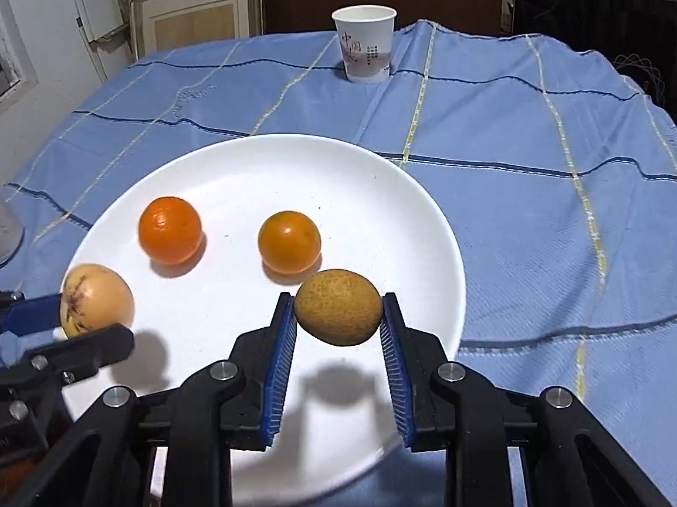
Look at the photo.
If a second camera were placed far out along the first camera's view direction, facing back at it, which object would it see as more distant, the smaller orange fruit @ (168, 227) or the small brownish fruit @ (338, 306)?
Answer:
the small brownish fruit
Suppose the camera were aimed squarely at the smaller orange fruit @ (168, 227). Which way, right or left, should it pan to center the small brownish fruit @ (338, 306)?
Answer:
right
To make the small brownish fruit @ (338, 306) as far from the camera as the smaller orange fruit @ (168, 227), which way would the small brownish fruit @ (338, 306) need to move, toward the camera or away from the camera?
Answer:
away from the camera
If the frame were rotated by one half-turn, where would the small brownish fruit @ (338, 306) sit relative to the smaller orange fruit @ (168, 227), right or left?
Answer:
left
